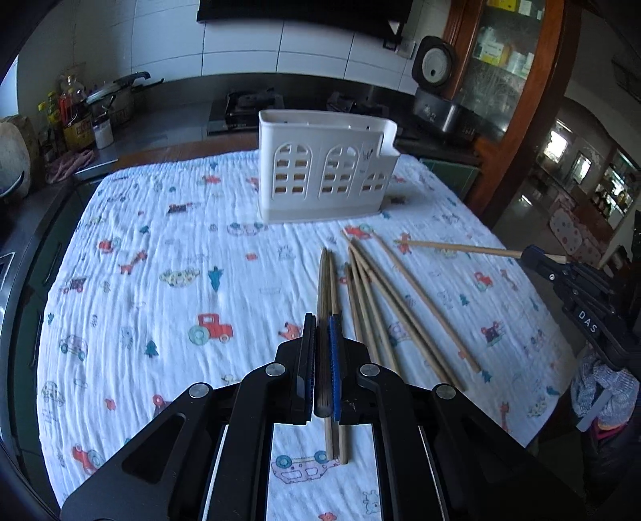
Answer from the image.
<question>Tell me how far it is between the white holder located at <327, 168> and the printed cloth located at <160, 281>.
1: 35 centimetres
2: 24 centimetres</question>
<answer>2</answer>
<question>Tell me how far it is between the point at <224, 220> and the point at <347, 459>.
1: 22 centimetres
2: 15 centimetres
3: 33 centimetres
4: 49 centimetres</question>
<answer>3</answer>
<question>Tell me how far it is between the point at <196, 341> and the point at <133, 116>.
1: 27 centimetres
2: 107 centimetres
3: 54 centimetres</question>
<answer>2</answer>
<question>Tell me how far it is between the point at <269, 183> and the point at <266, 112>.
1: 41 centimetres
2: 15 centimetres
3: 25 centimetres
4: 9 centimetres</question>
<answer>4</answer>
